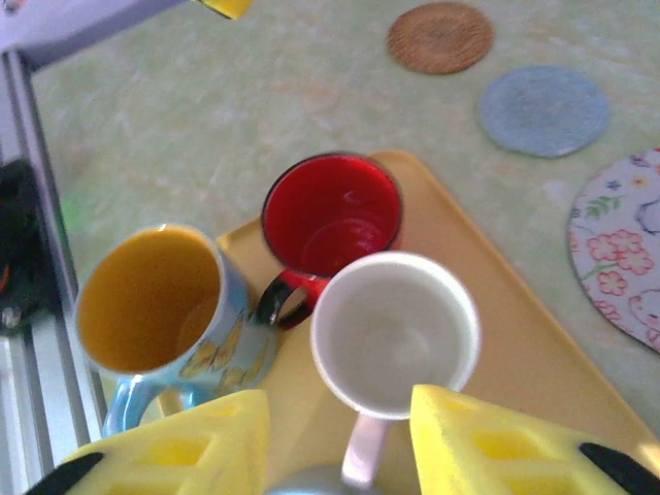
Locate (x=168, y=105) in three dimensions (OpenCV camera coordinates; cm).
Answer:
(-18.2, -15.8, 44.2)

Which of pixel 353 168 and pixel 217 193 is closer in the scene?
pixel 353 168

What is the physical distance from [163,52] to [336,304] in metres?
0.43

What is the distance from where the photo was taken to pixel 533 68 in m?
0.38

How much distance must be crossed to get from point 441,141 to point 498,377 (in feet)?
0.68

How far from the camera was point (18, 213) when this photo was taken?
362 millimetres

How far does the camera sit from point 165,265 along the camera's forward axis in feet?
0.83

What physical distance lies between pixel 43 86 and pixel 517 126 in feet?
1.80

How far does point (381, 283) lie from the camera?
0.23 metres

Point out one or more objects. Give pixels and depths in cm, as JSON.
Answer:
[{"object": "white cup", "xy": [395, 328], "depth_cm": 28.7}, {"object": "brown woven coaster", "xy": [440, 36], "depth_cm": 41.8}]

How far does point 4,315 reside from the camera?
339 mm

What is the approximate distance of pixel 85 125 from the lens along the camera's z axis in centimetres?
44.9

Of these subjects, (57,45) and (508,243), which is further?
(57,45)

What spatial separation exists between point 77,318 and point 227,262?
0.08 m

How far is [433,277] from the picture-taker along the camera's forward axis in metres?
0.21

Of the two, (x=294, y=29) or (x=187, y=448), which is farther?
(x=294, y=29)

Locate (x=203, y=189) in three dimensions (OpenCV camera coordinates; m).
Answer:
(-0.123, -0.056, 0.383)

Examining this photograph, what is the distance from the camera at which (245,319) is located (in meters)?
0.23
